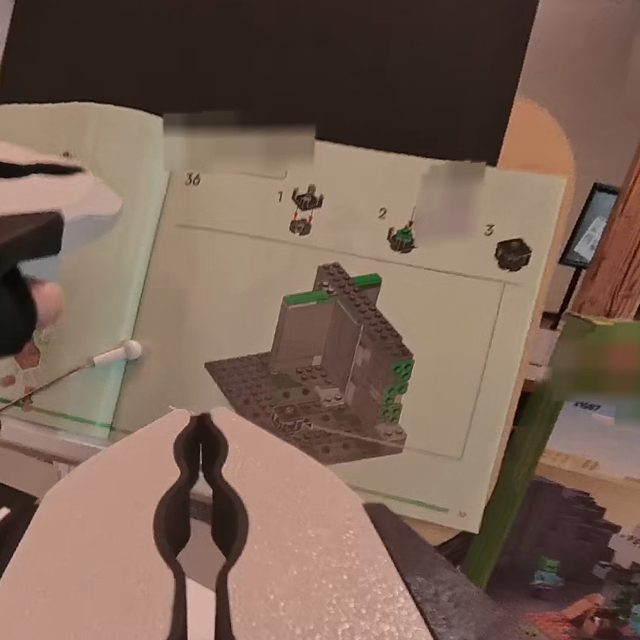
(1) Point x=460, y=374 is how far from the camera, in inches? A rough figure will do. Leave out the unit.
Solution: 12
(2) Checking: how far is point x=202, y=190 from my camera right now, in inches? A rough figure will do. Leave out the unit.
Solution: 12
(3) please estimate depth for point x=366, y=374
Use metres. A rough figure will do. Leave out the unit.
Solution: 0.29
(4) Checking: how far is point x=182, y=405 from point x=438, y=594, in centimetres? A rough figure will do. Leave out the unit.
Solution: 23
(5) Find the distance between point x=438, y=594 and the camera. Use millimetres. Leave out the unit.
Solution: 77
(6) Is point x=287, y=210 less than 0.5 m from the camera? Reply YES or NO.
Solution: YES
